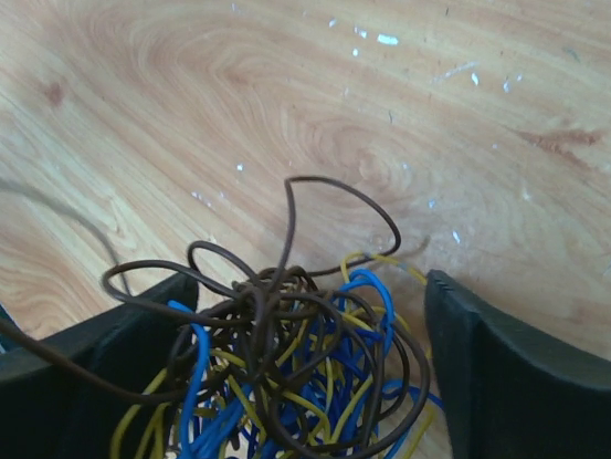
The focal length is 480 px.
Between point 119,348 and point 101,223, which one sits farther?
point 101,223

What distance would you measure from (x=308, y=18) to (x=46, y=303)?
19.5 cm

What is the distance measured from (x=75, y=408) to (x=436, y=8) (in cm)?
16.5

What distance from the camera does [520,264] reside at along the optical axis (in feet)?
0.478

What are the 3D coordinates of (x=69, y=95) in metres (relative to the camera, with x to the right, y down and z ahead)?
(-0.131, -0.074, 0.268)

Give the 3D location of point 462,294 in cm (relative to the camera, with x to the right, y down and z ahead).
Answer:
(4.0, 1.6, 11.8)

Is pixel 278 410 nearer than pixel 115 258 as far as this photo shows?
Yes

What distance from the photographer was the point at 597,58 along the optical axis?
0.141m

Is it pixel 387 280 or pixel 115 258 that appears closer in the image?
pixel 387 280

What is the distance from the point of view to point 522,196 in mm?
148

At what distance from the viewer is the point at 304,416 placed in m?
0.130

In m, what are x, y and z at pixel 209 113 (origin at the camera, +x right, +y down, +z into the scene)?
(-0.043, -0.052, 0.216)

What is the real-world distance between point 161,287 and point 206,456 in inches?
1.71

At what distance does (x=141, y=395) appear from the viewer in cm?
10.5

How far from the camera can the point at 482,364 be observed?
9.3 cm

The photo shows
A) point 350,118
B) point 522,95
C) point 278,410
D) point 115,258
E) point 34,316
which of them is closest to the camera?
point 278,410

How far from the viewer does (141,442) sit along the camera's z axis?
0.351 ft

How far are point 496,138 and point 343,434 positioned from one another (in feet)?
0.340

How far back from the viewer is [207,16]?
225 mm

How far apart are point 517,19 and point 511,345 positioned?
0.120 meters

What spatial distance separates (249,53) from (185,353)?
0.462ft

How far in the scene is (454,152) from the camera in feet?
0.525

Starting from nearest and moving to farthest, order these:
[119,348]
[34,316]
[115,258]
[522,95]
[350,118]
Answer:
1. [119,348]
2. [522,95]
3. [350,118]
4. [115,258]
5. [34,316]
